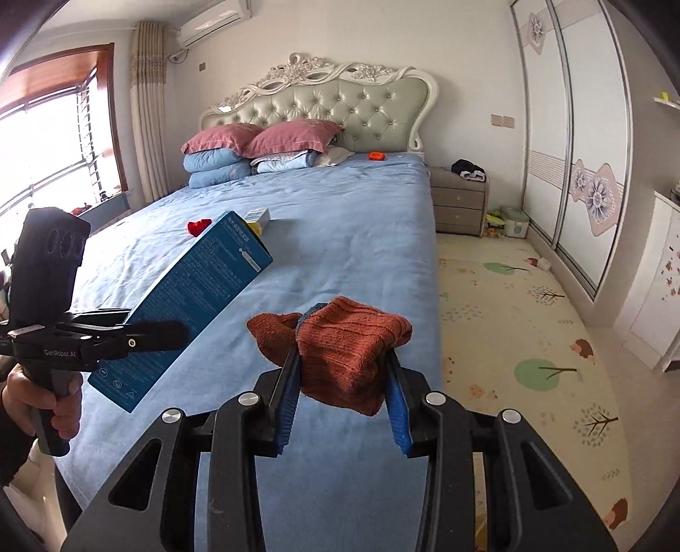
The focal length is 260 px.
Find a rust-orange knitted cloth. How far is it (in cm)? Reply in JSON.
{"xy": [343, 338], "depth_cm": 10.6}
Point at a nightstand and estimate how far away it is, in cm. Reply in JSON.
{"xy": [459, 200], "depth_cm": 156.3}
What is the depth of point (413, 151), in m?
1.70
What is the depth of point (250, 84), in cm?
170.0
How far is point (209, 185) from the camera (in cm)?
169.4
